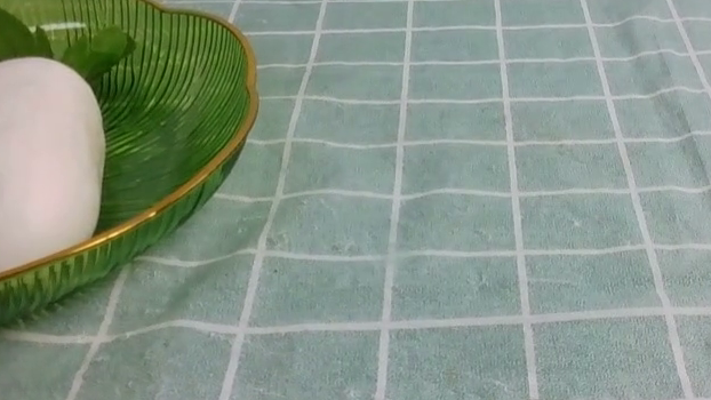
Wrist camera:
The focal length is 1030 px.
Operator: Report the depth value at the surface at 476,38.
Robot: 21.5 in
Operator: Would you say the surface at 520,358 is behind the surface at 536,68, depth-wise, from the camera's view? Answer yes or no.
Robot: no
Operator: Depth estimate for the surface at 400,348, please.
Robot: 13.6 in
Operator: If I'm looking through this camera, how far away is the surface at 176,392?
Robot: 13.3 in
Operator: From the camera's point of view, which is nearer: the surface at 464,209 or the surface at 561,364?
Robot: the surface at 561,364
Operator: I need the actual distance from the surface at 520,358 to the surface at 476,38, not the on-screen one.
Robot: 9.9 in
